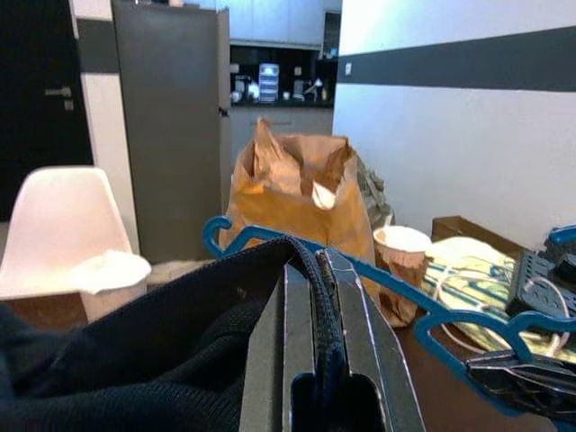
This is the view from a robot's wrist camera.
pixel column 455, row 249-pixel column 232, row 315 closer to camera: pixel column 232, row 315
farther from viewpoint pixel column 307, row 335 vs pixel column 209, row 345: pixel column 209, row 345
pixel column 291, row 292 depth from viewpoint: 8.2 cm
